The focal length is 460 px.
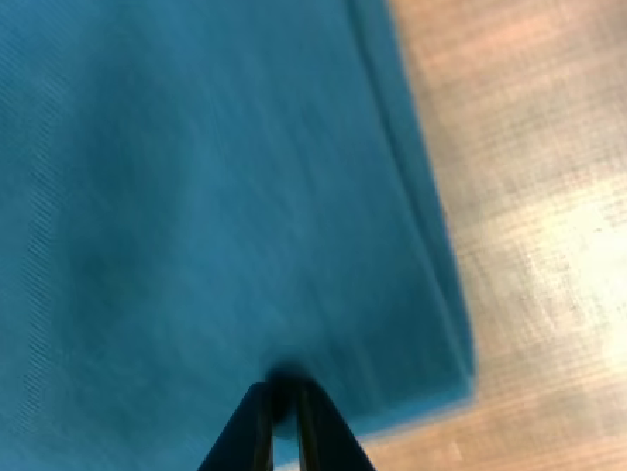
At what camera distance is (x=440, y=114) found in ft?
0.323

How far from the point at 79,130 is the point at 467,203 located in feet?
0.283

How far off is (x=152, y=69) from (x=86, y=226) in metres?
0.038

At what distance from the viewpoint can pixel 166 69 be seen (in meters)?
0.091

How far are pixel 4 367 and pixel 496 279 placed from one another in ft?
0.404

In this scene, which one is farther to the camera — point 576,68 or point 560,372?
point 560,372

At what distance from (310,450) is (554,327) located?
7.8cm

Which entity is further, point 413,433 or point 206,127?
point 413,433

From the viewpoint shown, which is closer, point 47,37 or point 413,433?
point 47,37

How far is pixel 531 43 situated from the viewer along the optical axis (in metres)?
0.095

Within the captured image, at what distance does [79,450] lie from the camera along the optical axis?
0.388 ft

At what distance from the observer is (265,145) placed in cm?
9.7

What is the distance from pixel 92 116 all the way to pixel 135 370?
6.2 centimetres

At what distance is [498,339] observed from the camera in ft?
0.383

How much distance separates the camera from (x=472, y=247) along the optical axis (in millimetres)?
109

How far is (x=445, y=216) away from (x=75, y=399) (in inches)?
4.05

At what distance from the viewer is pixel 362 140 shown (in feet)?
0.320

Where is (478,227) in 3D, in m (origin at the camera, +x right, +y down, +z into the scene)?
(0.038, -0.002, 0.107)

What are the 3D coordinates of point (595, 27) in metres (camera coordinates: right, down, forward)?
(0.057, -0.042, 0.094)

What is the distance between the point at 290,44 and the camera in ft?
0.298

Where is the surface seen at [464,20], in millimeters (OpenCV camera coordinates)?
(30, -43, 93)
